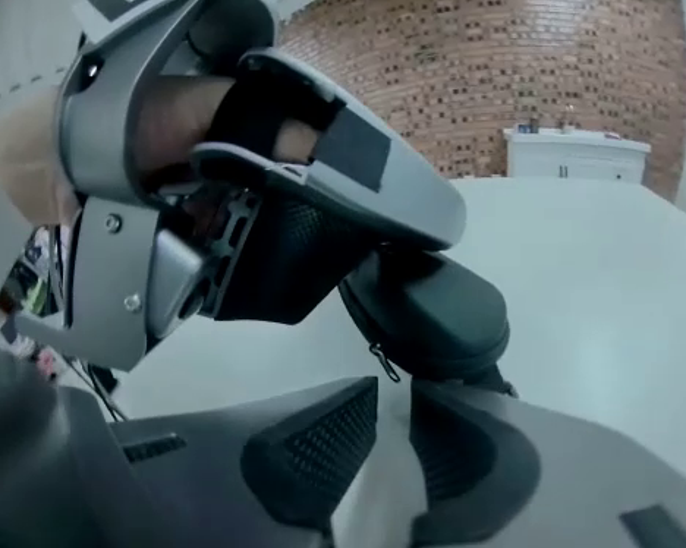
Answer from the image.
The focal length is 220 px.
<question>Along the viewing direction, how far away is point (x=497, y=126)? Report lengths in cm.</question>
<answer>approximately 130.6 cm</answer>
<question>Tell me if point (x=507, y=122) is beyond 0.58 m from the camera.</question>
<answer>yep</answer>
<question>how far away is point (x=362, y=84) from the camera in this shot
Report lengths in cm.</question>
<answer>approximately 166.4 cm</answer>
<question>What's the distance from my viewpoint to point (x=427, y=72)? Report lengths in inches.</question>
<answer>approximately 53.1 in</answer>
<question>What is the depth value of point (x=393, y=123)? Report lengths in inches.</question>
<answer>approximately 69.0 in</answer>
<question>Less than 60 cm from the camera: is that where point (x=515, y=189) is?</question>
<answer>yep</answer>
